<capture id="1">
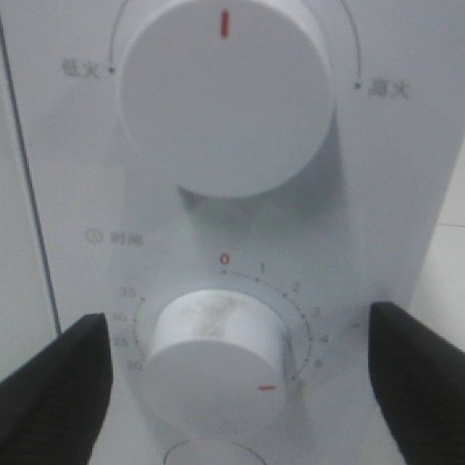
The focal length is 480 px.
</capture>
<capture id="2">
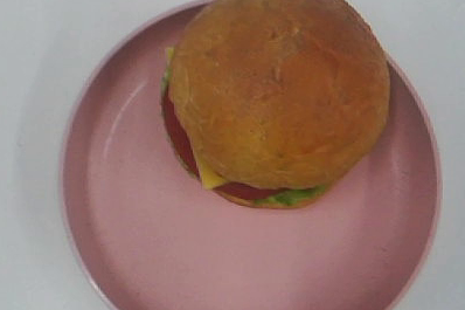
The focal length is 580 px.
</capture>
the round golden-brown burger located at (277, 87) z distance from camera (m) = 0.25
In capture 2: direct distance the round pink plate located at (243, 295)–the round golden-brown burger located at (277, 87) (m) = 0.13
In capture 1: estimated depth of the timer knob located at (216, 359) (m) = 0.11
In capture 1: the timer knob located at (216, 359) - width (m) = 0.04
